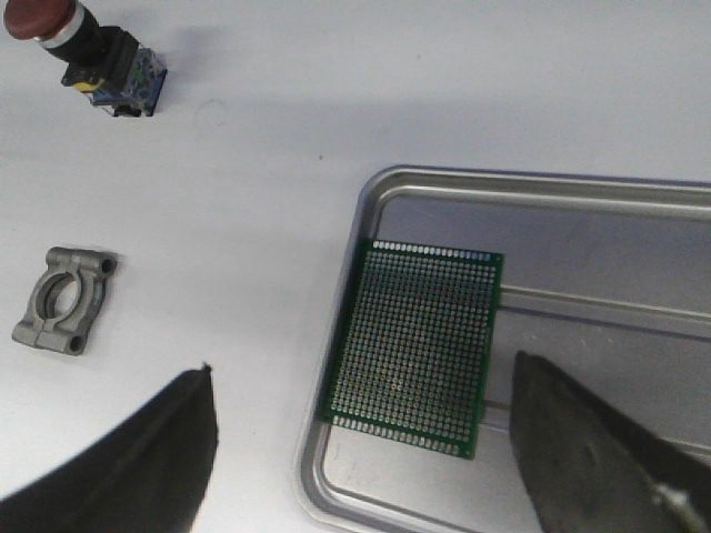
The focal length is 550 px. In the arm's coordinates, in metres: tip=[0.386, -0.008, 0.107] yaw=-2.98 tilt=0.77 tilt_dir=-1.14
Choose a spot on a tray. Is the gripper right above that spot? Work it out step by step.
Tray: at (606, 285)
Where the gripper would land: (434, 432)
Gap right in the image ≈ 0.069 m
Gap up in the image ≈ 0.050 m
Image right, in the arm's axes = (cos(yaw), sin(yaw)) = (cos(-2.98), sin(-2.98)) = (-0.987, -0.161)
Image up, in the arm's axes = (-sin(yaw), cos(yaw)) = (0.161, -0.987)
Move = gap right * image right + gap up * image up = 0.069 * (-0.987, -0.161) + 0.050 * (0.161, -0.987) = (-0.060, -0.060) m
Goal = tip + move = (0.386, -0.008) + (-0.060, -0.060) = (0.326, -0.068) m
Distance to move = sqrt((-0.060)^2 + (-0.060)^2) = 0.085 m
Lined up (within 0.02 m)? 0.085 >= 0.02, so no
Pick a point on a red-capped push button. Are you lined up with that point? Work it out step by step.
Red-capped push button: at (30, 19)
Where the gripper would land: (434, 432)
Gap right in the image ≈ -0.165 m
Gap up in the image ≈ 0.185 m
Image right, in the arm's axes = (cos(yaw), sin(yaw)) = (cos(-2.98), sin(-2.98)) = (-0.987, -0.161)
Image up, in the arm's axes = (-sin(yaw), cos(yaw)) = (0.161, -0.987)
Move = gap right * image right + gap up * image up = -0.165 * (-0.987, -0.161) + 0.185 * (0.161, -0.987) = (0.193, -0.156) m
Goal = tip + move = (0.386, -0.008) + (0.193, -0.156) = (0.579, -0.164) m
Distance to move = sqrt(0.193^2 + (-0.156)^2) = 0.248 m
Lined up (within 0.02 m)? 0.248 >= 0.02, so no
